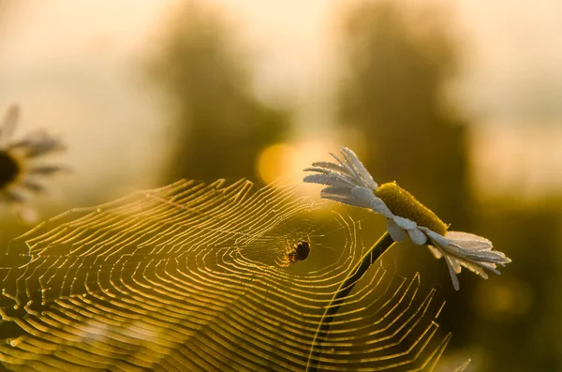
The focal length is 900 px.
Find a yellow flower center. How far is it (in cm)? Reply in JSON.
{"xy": [409, 207], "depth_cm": 19.7}
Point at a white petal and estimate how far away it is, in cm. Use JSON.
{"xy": [329, 180], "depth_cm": 17.8}
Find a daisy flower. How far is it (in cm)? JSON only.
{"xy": [405, 215], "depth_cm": 19.5}
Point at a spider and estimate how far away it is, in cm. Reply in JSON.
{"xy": [293, 253], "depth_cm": 18.1}
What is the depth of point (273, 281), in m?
0.18
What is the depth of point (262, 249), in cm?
19.3
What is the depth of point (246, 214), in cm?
19.5
